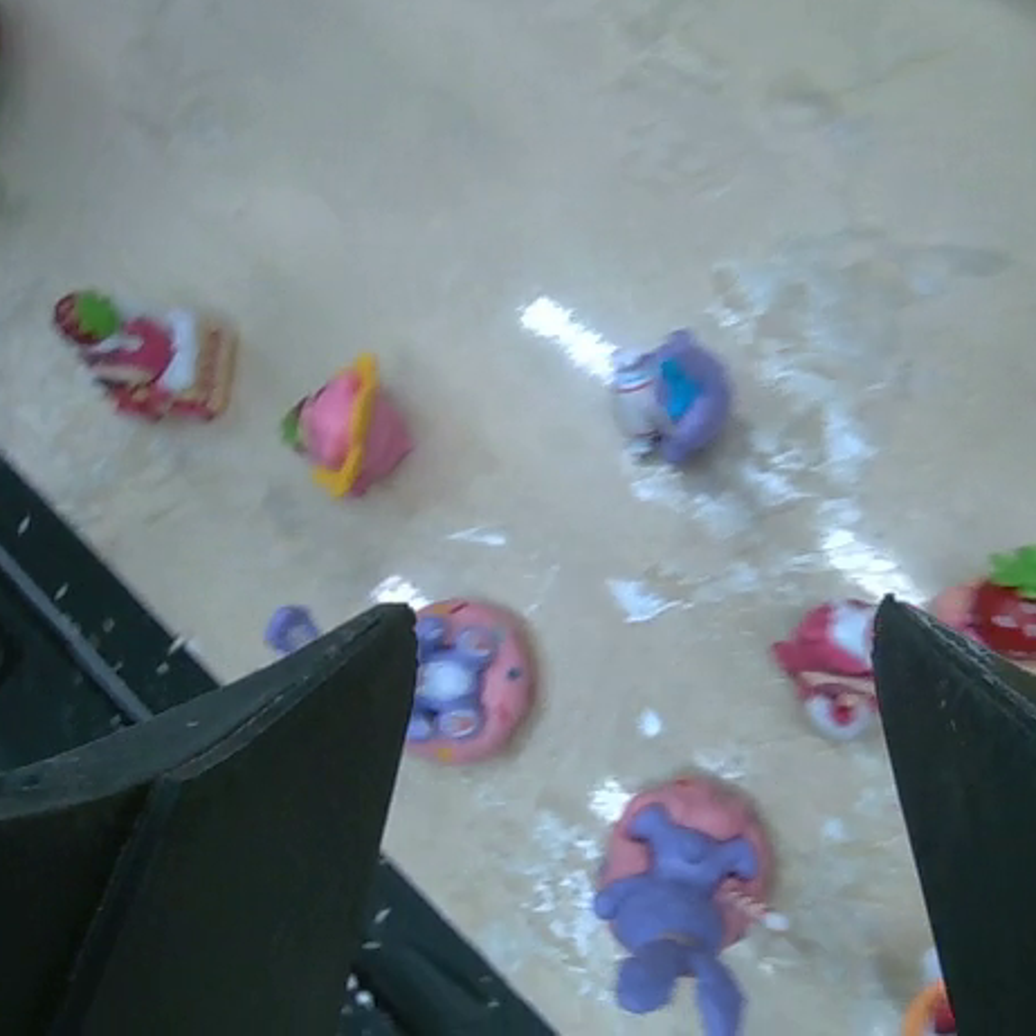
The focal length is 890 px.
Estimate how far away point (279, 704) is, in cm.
9.5
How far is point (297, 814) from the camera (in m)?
0.097
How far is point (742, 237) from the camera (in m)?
0.367
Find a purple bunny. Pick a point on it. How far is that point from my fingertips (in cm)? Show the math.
Where the fingertips would meet: at (641, 616), depth ≈ 14.9 cm
Purple bunny: at (664, 911), depth ≈ 27.8 cm
Ahead = object depth − fingertip depth = 27.8 − 14.9 = 12.9 cm
Right of the fingertips ≈ 0.6 cm
Down from the fingertips ≈ 10.9 cm
Total distance = √(ahead² + right² + down²) = √(12.9² + 0.6² + 10.9²) = 16.9 cm
